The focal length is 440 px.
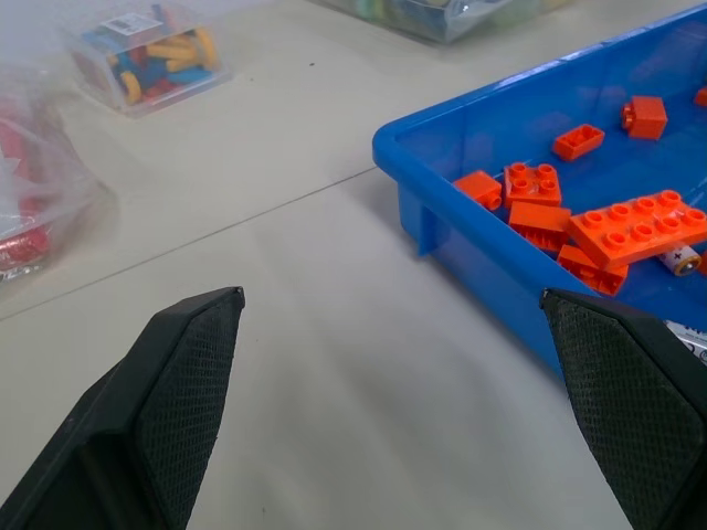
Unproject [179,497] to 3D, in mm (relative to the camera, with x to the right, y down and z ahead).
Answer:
(-27, 35, 66)

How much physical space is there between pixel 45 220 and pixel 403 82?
0.287 meters

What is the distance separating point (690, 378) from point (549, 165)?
0.241 m

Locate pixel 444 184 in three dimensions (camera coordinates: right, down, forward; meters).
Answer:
(0.038, -0.035, 0.181)

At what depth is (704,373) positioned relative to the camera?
0.200 feet

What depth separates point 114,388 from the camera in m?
0.060

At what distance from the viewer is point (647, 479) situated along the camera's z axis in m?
0.064

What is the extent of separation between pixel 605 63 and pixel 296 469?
287 millimetres

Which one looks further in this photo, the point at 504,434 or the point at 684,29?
the point at 684,29

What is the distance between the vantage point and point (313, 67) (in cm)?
40.8

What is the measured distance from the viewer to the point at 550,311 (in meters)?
0.098

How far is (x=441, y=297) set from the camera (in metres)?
0.216

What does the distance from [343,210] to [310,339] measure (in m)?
0.092

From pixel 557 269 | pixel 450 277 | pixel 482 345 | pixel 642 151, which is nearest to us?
pixel 557 269

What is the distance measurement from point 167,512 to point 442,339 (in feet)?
0.504

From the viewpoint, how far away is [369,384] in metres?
0.188

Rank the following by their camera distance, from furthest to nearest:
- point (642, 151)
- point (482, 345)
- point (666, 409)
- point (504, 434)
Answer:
point (642, 151)
point (482, 345)
point (504, 434)
point (666, 409)

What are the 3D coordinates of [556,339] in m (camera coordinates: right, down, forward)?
(0.045, 0.016, 0.095)

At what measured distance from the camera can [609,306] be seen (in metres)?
0.081

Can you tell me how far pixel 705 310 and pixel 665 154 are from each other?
0.418 ft

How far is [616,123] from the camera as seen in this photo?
30.1 cm

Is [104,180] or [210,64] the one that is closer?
[104,180]
